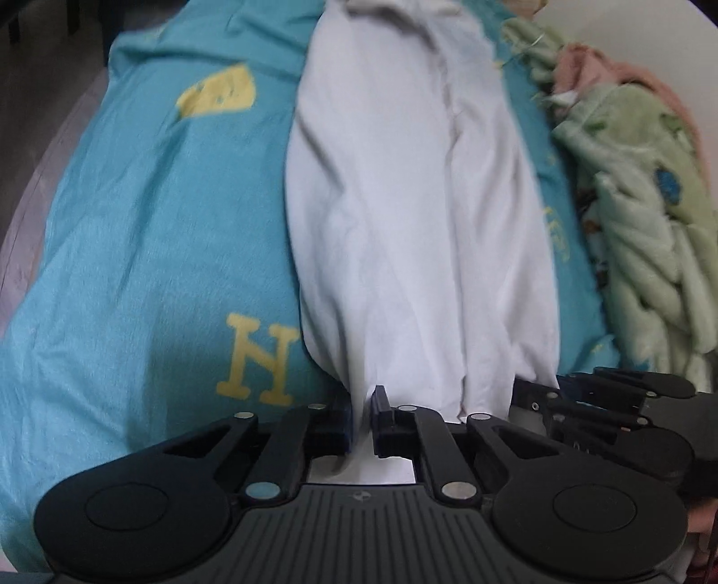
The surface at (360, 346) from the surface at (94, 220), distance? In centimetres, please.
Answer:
17.0 cm.
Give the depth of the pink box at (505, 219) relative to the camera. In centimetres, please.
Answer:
Not in this picture.
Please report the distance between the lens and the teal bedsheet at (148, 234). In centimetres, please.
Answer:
16.3 cm.
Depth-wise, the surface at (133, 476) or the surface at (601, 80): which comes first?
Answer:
The surface at (133, 476).
